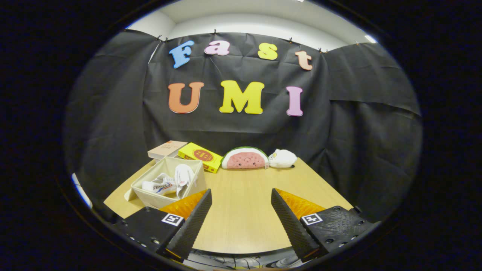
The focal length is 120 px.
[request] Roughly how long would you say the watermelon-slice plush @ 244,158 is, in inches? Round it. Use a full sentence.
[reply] The span of the watermelon-slice plush @ 244,158 along its longest direction is 11 inches.
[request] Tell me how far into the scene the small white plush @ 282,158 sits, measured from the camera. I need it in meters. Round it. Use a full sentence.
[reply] From the viewpoint of this photo, the small white plush @ 282,158 is 0.74 meters away.
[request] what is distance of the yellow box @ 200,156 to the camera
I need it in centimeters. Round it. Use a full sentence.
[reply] Along the camera's viewing axis, the yellow box @ 200,156 is 70 centimeters out.
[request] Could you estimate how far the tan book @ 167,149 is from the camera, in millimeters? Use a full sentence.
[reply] The distance between the lens and the tan book @ 167,149 is 658 millimeters.
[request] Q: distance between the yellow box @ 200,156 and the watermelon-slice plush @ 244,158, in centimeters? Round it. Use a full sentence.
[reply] The real-world distance between the yellow box @ 200,156 and the watermelon-slice plush @ 244,158 is approximately 27 centimeters.
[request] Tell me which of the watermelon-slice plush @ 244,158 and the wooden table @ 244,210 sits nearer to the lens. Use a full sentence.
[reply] Weighing the watermelon-slice plush @ 244,158 against the wooden table @ 244,210 for camera distance, the nearer is the wooden table.
